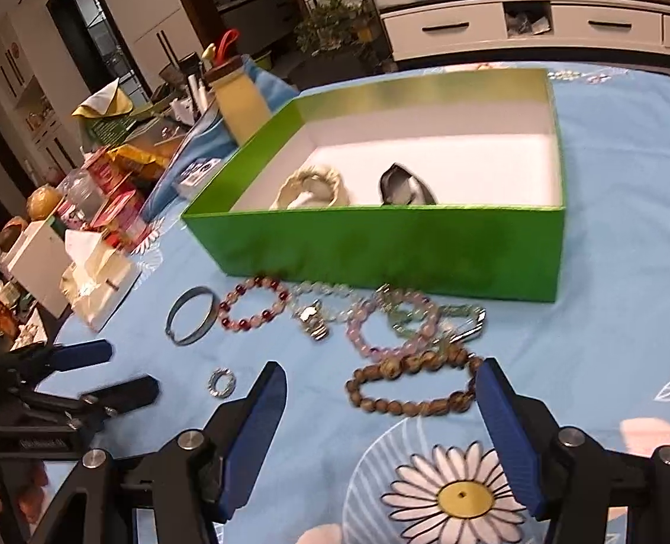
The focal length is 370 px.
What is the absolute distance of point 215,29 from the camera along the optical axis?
7.317ft

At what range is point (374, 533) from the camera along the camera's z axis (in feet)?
0.477

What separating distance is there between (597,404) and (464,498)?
83 millimetres

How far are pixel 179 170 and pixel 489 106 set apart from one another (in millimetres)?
428

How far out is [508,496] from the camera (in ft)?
0.438

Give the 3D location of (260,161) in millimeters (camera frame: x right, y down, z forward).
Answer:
(-78, -111, 356)

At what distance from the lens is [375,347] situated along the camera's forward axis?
216 millimetres

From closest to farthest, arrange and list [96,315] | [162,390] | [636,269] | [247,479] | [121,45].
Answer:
1. [247,479]
2. [636,269]
3. [162,390]
4. [96,315]
5. [121,45]

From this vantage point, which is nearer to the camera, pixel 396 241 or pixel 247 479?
pixel 247 479

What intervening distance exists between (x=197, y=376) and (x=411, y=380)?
16.5 cm

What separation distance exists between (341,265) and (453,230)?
86 millimetres

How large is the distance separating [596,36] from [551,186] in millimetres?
1731

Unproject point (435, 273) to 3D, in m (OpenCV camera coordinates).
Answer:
(0.059, 0.001, 0.209)

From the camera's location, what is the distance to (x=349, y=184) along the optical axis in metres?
0.351

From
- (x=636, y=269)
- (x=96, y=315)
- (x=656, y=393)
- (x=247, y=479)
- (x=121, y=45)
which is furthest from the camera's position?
(x=121, y=45)

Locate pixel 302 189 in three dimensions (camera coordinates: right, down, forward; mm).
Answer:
(-32, -79, 342)

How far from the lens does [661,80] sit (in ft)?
0.976

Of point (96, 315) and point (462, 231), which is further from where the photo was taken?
point (96, 315)

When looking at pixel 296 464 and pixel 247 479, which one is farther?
pixel 296 464

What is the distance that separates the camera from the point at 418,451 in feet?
0.546

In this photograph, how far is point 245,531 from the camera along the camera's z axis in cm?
16.7

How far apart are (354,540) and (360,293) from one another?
0.529ft

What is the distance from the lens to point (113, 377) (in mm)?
302
